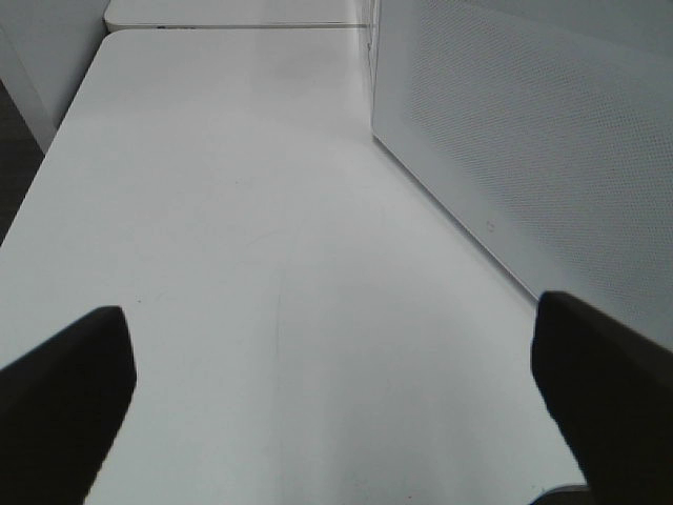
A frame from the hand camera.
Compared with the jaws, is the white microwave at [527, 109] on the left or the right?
right
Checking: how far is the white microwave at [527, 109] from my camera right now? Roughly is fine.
approx. 342 mm
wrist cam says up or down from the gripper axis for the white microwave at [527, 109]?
up
